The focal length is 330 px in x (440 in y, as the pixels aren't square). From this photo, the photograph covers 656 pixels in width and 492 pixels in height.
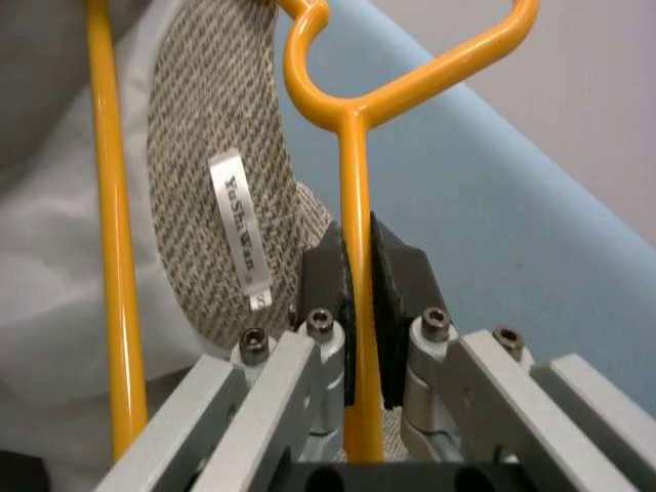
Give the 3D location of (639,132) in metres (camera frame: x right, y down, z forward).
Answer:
(0.475, -0.126, 0.496)

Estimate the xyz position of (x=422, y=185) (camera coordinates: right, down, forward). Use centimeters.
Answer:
(15.4, -7.0, 51.8)

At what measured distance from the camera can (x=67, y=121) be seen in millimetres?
154

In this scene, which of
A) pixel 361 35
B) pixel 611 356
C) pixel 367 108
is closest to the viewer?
pixel 367 108

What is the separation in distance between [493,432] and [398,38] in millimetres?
574

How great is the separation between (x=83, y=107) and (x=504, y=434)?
0.616 ft

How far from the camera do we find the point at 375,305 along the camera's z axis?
112mm

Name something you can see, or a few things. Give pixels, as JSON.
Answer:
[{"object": "white label", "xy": [240, 224]}]

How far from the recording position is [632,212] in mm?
505

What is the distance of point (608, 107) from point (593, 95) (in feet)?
0.078

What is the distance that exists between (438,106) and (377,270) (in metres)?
0.455

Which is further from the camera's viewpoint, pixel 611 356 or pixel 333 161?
pixel 333 161

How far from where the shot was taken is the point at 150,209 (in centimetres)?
15.1

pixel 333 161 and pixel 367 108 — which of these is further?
pixel 333 161

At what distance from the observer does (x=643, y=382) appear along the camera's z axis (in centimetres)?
40.4

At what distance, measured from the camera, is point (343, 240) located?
0.401 ft

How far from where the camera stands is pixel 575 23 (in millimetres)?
525

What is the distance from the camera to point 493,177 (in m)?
0.474
